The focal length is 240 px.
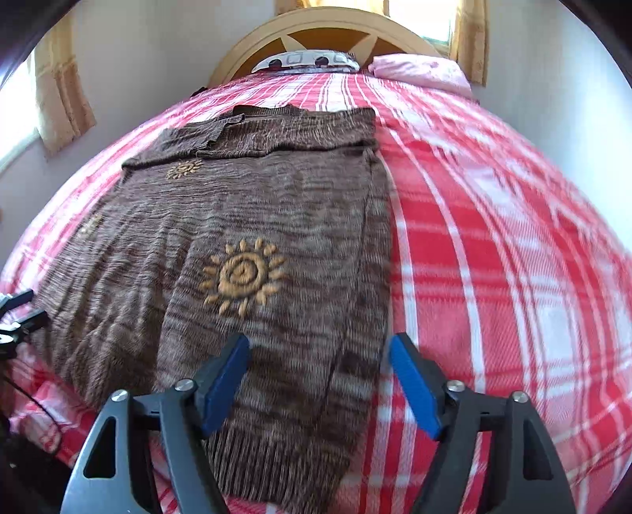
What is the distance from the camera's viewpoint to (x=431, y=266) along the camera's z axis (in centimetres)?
14.6

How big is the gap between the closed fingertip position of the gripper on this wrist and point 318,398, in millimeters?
34

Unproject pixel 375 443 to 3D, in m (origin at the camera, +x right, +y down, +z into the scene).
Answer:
(0.026, 0.080, 0.091)

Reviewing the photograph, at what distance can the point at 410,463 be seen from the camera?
83 millimetres

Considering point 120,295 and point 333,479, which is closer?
point 333,479

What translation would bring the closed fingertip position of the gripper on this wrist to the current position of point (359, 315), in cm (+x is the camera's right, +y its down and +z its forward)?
(2.1, -1.3, -0.1)

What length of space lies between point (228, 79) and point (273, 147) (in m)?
1.84

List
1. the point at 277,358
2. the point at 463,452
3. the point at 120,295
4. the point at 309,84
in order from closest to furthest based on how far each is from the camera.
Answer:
the point at 463,452, the point at 277,358, the point at 120,295, the point at 309,84

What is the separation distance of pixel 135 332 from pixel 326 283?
0.425 feet

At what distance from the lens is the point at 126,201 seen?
0.778ft

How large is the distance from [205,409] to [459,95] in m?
1.49

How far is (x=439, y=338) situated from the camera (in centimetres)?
12.0

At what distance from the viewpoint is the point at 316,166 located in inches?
8.90

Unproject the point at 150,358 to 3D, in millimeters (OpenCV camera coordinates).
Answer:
(-103, 52, 114)

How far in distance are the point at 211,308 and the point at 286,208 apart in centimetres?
9.6

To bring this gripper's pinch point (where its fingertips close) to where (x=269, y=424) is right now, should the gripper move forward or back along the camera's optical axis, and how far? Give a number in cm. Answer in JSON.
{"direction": "back", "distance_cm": 3.3}

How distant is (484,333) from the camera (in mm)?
118

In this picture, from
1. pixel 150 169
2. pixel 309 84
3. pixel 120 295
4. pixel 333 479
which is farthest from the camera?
pixel 309 84

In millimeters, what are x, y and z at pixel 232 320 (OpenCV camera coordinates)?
(-50, 27, 130)

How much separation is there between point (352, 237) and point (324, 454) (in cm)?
12.9

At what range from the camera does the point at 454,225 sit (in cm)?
16.7

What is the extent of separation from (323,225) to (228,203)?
0.09 m

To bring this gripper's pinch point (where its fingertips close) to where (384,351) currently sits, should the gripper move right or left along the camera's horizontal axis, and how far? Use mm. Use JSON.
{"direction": "right", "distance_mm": 33}

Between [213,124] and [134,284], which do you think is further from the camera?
[213,124]

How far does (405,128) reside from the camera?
0.35 m

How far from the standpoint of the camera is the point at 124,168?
30.2 centimetres

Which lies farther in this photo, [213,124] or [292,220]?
[213,124]
